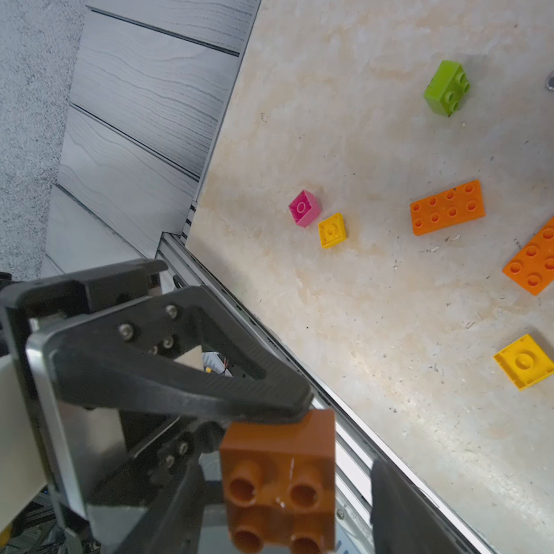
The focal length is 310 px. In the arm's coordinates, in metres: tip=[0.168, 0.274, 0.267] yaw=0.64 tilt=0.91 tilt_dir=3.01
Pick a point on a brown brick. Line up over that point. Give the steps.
Brown brick: pixel (278, 483)
Spot straight below the gripper: (289, 469)
Gap right in the picture ≈ 0.006 m, after correcting for the viewing angle (in raw pixels, the point is left of the landing spot)
Gap up in the picture ≈ 0.002 m
Picture right, in the arm's axes = (cos(yaw), sin(yaw)) = (cos(0.64), sin(0.64)) = (0.802, 0.597)
Picture up, in the arm's axes = (-sin(yaw), cos(yaw)) = (-0.597, 0.802)
Move = gap right × picture right + gap up × picture up = 0.006 × (0.802, 0.597) + 0.002 × (-0.597, 0.802) = (0.004, 0.005) m
Target = tip + move = (0.168, 0.274) + (0.004, 0.005) = (0.172, 0.279) m
Length of the move = √(0.004² + 0.005²) = 0.006 m
Already lined up (within 0.02 m)? 0.006 < 0.02, so yes
